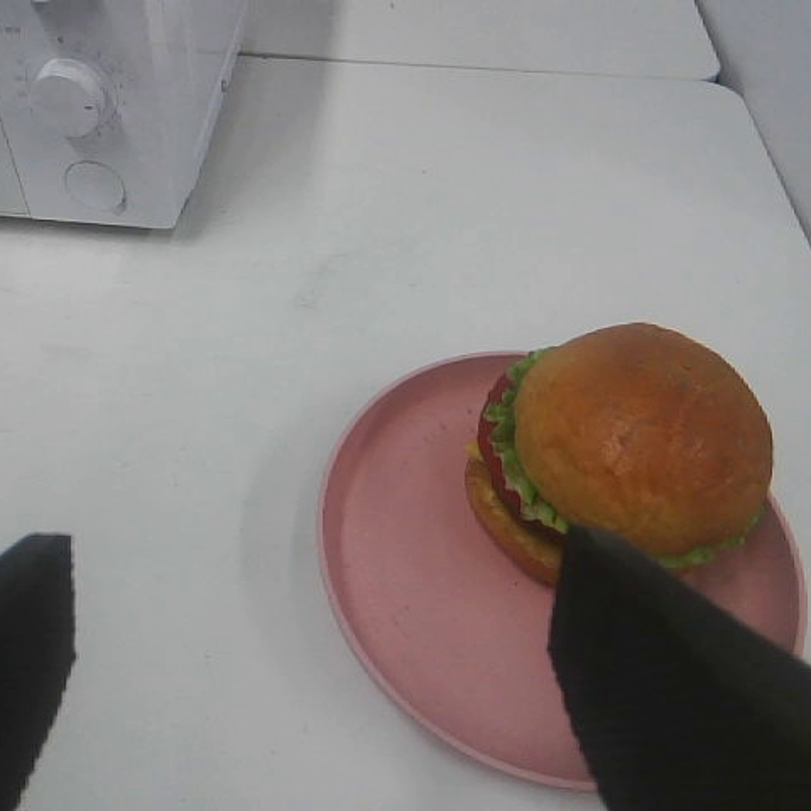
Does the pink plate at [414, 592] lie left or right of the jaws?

The lateral correction needed for the pink plate at [414, 592] is to the right.

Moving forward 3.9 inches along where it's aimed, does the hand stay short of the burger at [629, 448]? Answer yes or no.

Yes

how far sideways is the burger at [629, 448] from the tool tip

The off-center distance of the burger at [629, 448] from the gripper centerline is 4.6 inches right.

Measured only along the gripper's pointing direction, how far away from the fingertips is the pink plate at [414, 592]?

Counting only the direction the gripper points, the pink plate at [414, 592] is ahead of the jaw tips by 8.5 inches.

